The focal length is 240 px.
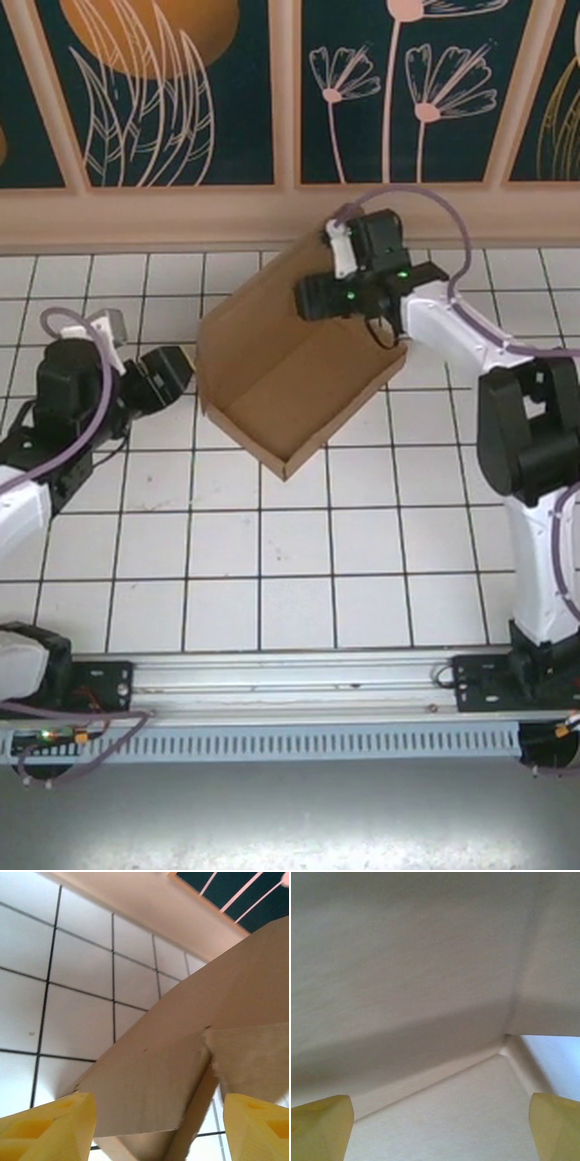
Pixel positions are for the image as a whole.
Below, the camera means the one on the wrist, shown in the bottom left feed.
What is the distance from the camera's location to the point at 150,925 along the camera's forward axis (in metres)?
0.533

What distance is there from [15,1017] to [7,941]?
0.345 feet

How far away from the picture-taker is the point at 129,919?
19.36 inches

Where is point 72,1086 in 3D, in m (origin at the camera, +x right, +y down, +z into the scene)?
(-0.082, 0.080, 0.274)

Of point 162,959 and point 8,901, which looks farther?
point 162,959

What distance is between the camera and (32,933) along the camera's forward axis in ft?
1.101

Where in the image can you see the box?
(205, 1034)

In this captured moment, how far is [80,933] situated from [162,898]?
0.200m

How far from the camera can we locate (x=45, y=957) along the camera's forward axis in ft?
1.090

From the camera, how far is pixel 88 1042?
0.319 meters

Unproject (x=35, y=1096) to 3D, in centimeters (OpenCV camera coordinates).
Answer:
(-11.5, 8.4, 25.4)

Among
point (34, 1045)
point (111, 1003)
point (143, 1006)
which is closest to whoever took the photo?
point (34, 1045)

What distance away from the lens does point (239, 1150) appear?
7.7 cm

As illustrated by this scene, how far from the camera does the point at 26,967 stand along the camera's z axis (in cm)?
31.0

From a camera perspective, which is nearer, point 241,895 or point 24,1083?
point 24,1083

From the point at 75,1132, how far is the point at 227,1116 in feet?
0.180

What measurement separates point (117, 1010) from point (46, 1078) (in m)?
0.146

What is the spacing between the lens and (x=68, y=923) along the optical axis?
383mm
